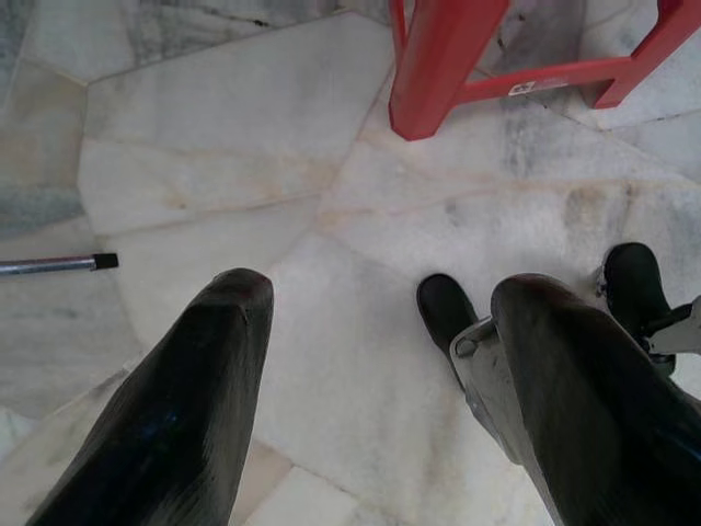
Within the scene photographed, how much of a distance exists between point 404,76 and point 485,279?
0.306 meters

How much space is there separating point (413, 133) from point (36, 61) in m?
0.589

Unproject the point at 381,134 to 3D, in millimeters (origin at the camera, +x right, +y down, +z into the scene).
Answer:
(40, -189, 650)

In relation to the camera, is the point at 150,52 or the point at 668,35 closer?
the point at 668,35

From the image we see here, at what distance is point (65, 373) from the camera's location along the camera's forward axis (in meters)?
0.672

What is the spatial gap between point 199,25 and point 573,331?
0.750 metres

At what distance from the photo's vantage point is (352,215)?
65.3 centimetres

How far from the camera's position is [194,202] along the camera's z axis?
665 mm

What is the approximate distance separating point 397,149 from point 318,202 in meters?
0.139

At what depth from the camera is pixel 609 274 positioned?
628 millimetres

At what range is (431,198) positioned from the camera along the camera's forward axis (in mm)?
649

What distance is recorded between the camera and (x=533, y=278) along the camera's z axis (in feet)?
0.306

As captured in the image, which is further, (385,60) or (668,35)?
(385,60)

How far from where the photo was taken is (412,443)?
0.643m

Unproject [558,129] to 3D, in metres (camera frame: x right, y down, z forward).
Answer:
(0.296, -0.194, 0.641)

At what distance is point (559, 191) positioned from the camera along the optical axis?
25.29 inches

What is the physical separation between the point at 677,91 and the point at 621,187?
0.159 metres

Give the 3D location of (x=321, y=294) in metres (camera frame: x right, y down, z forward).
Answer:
(-0.049, 0.046, 0.654)

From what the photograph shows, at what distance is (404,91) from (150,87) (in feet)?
1.301

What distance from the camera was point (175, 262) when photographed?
66.5cm

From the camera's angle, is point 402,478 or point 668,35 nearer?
point 668,35
